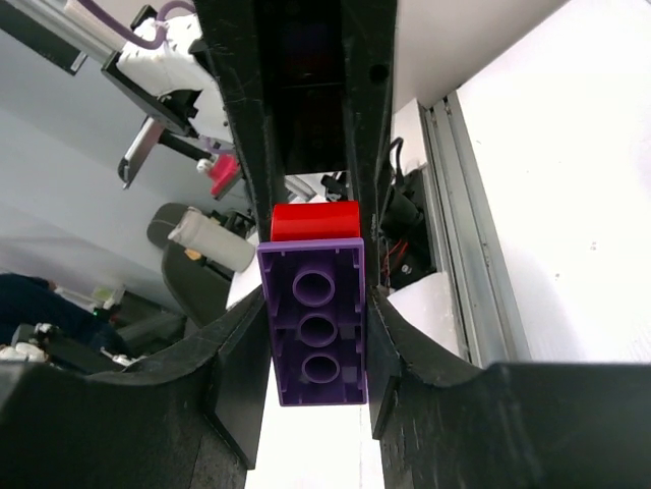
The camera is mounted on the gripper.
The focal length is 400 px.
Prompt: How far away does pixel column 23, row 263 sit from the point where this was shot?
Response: It's 2593 millimeters away.

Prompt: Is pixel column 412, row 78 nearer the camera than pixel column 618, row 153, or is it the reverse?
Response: Pixel column 618, row 153, I think.

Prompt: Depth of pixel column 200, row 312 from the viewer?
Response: Pixel column 200, row 312 sits about 1939 millimeters away.

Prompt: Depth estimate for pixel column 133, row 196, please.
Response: Around 2756 millimeters.

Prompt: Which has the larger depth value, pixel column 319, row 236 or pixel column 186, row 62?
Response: Pixel column 186, row 62, it's more distant.

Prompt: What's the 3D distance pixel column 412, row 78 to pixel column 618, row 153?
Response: Roughly 412 millimeters.

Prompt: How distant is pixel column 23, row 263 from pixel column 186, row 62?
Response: My estimate is 2966 millimeters.

